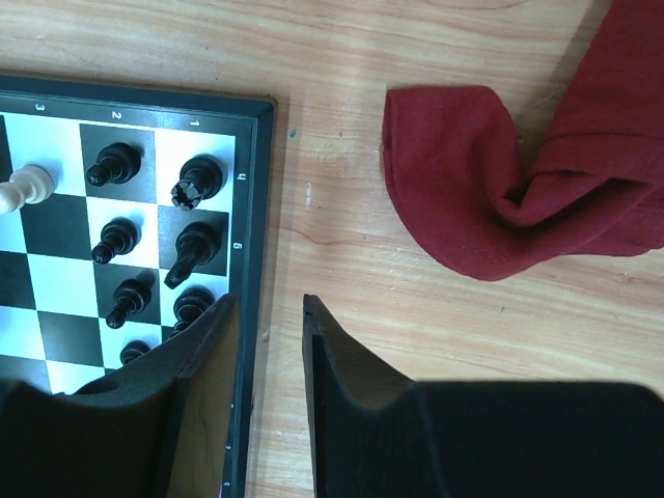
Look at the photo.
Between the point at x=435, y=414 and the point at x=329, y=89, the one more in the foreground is the point at x=435, y=414.
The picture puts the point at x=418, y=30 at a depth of 176 millimetres.
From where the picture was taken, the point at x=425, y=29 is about 176 millimetres away.
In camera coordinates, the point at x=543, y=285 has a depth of 227 millimetres.
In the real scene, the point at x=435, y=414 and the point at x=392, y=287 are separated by 194 millimetres, point to point.
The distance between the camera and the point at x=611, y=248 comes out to 211 millimetres.
